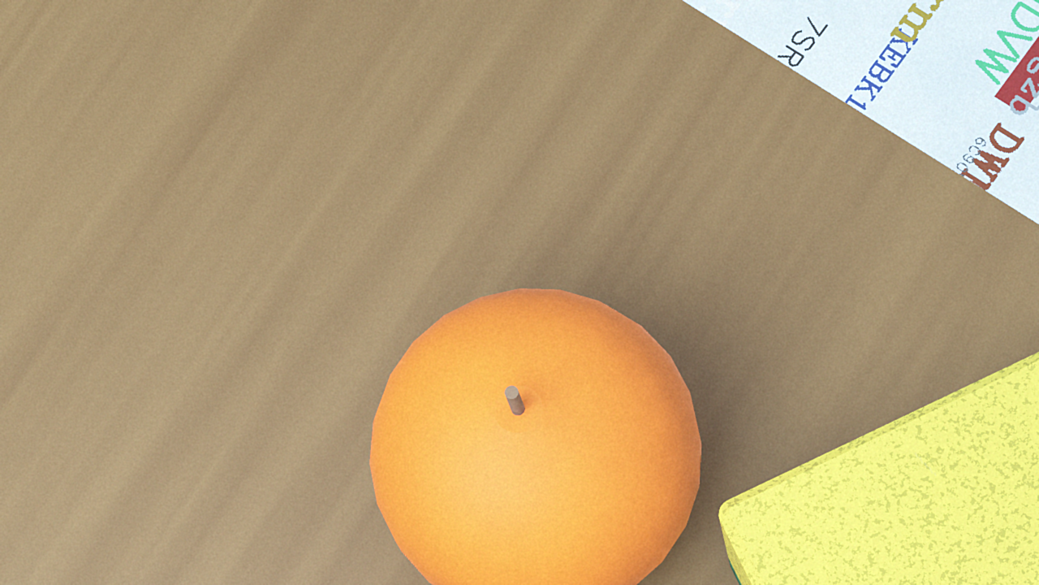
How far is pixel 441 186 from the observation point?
2.242 feet

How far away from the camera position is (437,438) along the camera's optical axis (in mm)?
609

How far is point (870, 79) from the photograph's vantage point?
0.680 meters

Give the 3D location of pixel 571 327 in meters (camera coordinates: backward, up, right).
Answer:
(-0.615, -0.006, 0.010)

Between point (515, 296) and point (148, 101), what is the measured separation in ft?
0.370

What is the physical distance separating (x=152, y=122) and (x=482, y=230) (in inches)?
2.91

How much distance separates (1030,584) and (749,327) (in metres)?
0.089

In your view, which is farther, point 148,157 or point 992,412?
point 148,157

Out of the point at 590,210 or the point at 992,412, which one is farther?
the point at 590,210

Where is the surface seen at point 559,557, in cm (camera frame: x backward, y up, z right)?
(-60.7, -4.8, 0.7)

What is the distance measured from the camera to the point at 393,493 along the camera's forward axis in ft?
2.027

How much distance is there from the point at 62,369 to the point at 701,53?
0.145 meters

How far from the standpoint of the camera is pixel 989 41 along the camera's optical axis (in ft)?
2.230

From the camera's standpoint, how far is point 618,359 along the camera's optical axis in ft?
2.011

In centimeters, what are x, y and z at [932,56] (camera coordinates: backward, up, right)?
(-68.0, 4.8, 8.3)

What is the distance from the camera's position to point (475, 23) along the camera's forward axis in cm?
69.4

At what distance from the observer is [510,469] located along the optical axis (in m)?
0.604

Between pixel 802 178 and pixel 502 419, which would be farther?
pixel 802 178

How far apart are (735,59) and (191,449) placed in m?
0.136

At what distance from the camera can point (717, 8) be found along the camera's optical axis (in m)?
0.689

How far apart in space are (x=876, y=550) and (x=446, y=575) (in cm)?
7.9
